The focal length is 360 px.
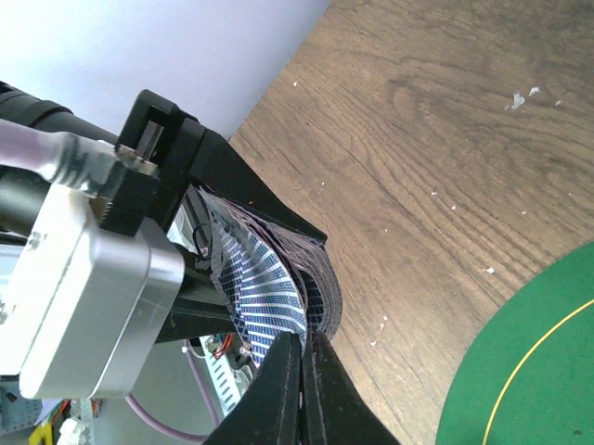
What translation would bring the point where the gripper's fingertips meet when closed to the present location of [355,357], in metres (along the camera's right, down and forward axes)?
(0.062, 0.106, 0.280)

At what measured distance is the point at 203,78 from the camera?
0.62 metres

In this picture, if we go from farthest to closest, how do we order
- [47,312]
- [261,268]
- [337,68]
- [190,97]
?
[190,97] > [337,68] > [261,268] > [47,312]

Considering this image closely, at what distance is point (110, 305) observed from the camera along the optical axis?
0.08m

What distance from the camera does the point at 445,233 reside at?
1.150 feet

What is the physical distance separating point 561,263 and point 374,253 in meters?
0.17

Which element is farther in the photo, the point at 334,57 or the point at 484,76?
the point at 334,57

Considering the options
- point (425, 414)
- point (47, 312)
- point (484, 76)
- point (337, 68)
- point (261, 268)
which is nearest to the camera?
point (47, 312)

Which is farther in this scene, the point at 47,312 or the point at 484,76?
the point at 484,76

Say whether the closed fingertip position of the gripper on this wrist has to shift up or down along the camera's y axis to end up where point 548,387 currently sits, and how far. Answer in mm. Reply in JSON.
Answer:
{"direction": "down", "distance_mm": 90}

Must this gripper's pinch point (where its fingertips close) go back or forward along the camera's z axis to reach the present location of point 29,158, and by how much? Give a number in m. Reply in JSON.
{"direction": "back", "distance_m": 0.019}

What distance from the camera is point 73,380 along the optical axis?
83mm

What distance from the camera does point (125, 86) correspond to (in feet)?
1.88

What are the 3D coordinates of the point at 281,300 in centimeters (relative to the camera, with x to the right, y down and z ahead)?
(-0.4, 2.6, 12.0)

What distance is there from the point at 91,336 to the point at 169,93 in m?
0.61

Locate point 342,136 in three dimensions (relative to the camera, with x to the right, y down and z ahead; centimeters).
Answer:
(6.0, -11.1, 46.8)

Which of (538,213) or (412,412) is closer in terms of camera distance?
(538,213)

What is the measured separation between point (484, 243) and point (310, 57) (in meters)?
0.38

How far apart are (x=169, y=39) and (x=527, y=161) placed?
1.707ft

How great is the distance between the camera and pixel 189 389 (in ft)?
1.72

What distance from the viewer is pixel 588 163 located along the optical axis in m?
0.29

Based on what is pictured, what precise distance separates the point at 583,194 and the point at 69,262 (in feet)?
1.15

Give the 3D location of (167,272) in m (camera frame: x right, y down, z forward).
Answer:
(-0.031, 0.012, 0.088)

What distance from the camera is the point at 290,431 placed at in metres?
0.06

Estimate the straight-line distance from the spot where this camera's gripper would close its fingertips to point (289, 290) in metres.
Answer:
0.03

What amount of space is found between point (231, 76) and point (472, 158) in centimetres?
45.2

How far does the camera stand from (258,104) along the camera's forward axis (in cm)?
60.6
